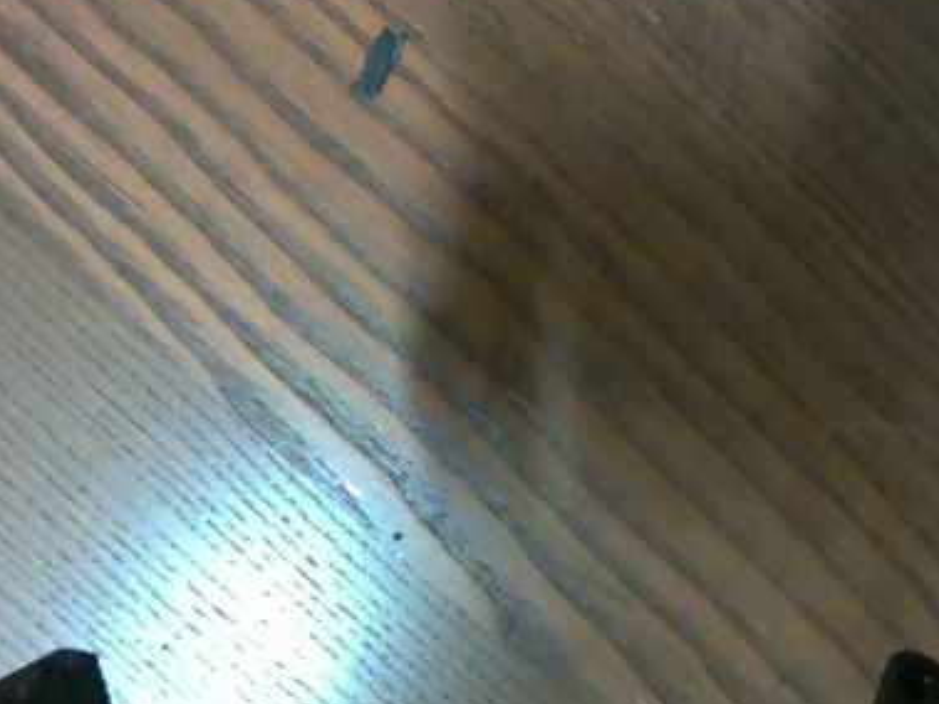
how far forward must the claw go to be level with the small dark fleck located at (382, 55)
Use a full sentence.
The forward offset of the small dark fleck located at (382, 55) from the gripper's fingertips along the tool axis is 10.8 cm.
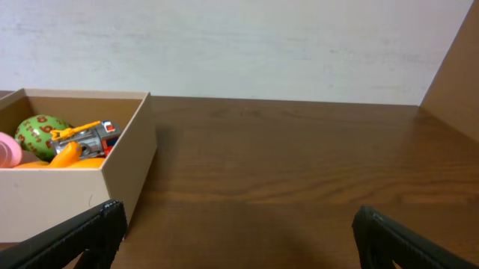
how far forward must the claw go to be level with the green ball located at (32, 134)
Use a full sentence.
The forward offset of the green ball located at (32, 134) from the gripper's fingertips along the tool axis is 22.0 cm.
